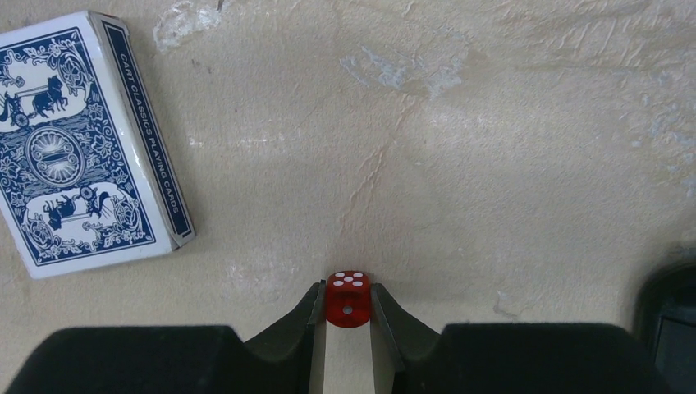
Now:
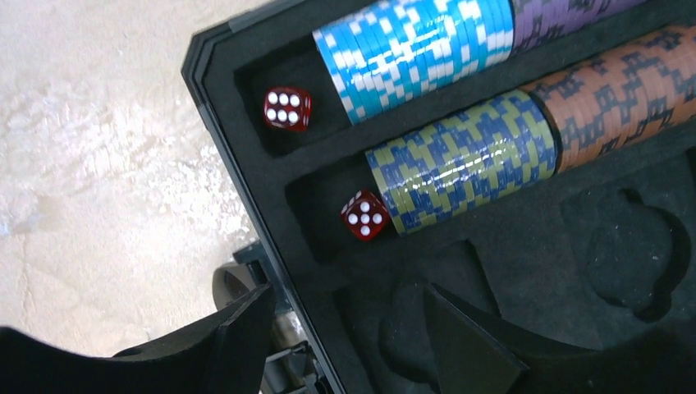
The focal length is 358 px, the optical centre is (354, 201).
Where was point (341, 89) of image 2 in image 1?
out of view
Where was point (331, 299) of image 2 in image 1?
out of view
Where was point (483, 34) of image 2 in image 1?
out of view
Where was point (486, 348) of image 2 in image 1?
on the gripper
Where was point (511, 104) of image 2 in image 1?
out of view
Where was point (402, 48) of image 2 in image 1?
out of view
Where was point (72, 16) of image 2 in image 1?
out of view
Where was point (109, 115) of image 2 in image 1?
out of view
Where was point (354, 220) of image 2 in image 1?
out of view
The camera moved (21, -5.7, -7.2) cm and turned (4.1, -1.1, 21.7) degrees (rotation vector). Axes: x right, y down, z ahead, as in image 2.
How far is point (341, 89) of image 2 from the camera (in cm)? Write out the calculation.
In image 1: out of view, so can't triangulate
Estimated depth ≈ 13.0 cm
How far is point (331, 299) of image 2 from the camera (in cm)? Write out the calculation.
In image 1: out of view, so can't triangulate
Estimated depth ≈ 16.1 cm
